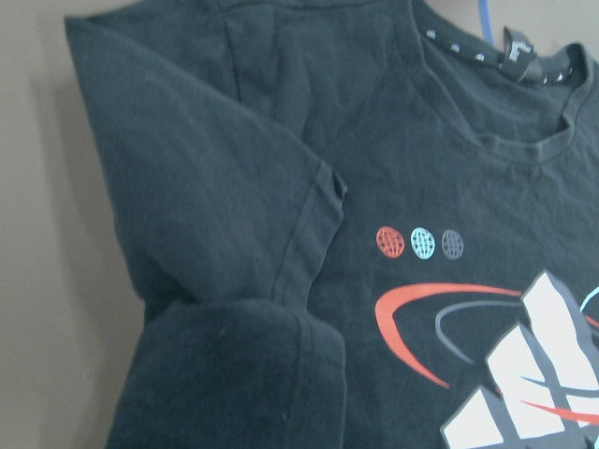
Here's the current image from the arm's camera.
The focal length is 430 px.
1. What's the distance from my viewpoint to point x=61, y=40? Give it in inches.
Around 7.8 inches
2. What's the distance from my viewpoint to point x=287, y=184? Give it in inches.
Around 8.5 inches
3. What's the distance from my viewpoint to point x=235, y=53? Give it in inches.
Around 8.9 inches
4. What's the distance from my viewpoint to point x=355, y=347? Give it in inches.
Around 8.6 inches
